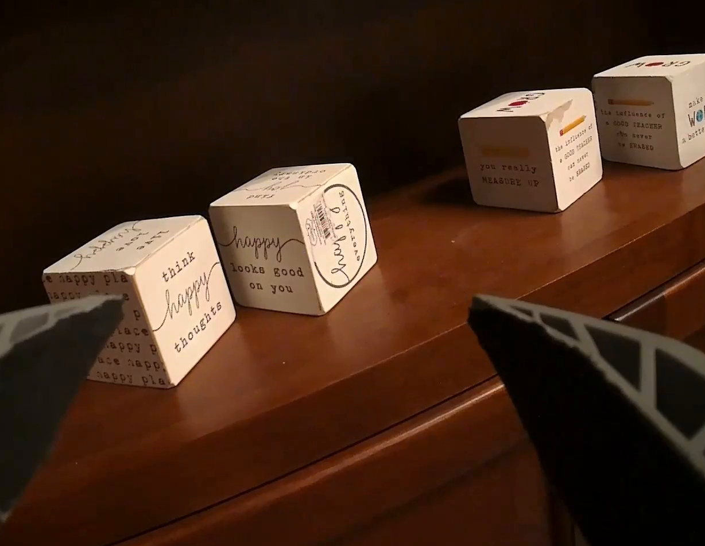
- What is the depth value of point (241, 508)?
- 0.292 metres
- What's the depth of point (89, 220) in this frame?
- 0.498 metres
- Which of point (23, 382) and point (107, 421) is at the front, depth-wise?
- point (23, 382)
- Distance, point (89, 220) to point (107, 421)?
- 0.258 metres
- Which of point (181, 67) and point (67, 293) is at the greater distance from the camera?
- point (181, 67)
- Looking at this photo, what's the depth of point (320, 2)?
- 0.511 metres
